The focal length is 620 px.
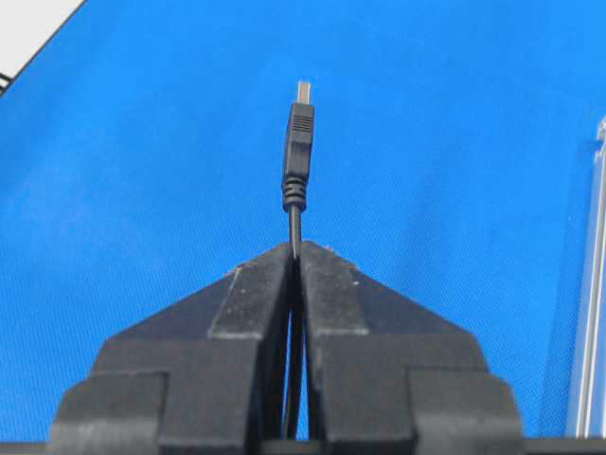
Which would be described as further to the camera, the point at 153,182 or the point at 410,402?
the point at 153,182

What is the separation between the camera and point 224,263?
0.830 ft

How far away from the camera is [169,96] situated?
0.29m

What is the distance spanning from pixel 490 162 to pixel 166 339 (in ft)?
0.75

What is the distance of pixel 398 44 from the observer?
1.061ft

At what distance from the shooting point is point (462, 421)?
3.07 inches

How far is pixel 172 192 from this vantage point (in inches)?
10.54

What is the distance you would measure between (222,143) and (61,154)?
0.07m

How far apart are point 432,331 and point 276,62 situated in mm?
240

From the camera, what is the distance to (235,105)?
0.29 meters

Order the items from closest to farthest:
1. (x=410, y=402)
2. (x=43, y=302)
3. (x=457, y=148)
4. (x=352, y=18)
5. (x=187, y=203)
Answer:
(x=410, y=402), (x=43, y=302), (x=187, y=203), (x=457, y=148), (x=352, y=18)

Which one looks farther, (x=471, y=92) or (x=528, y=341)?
(x=471, y=92)

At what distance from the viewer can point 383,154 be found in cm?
28.7

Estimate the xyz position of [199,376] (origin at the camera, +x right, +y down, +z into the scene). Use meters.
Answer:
(-0.013, 0.019, 0.083)

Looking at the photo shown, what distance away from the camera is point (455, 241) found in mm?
266

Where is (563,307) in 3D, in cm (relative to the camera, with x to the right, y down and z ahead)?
(10.9, 2.9, 25.4)

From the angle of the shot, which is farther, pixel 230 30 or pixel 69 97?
pixel 230 30

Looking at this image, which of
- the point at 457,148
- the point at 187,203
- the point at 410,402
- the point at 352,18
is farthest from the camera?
the point at 352,18

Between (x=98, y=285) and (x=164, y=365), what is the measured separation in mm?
169

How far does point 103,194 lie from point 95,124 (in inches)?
1.55

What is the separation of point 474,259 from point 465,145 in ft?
0.20

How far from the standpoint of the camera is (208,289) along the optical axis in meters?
0.12

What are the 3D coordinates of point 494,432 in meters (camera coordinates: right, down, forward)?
(0.025, 0.025, 0.078)
